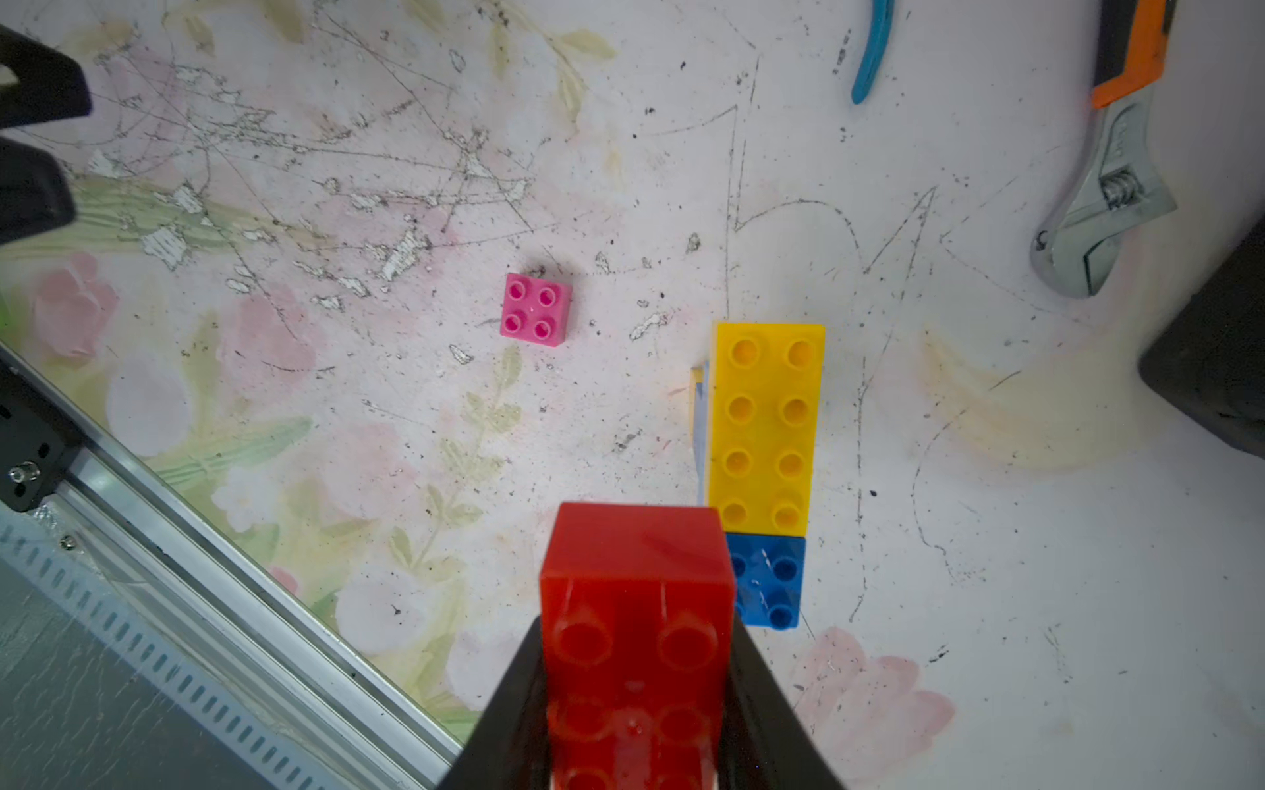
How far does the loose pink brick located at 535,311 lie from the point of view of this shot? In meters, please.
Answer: 0.234
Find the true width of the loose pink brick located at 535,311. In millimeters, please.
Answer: 35
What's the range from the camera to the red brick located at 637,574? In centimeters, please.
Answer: 7.1
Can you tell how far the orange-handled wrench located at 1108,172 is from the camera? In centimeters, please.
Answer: 20.9
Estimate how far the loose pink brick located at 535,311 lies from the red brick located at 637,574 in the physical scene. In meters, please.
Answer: 0.182
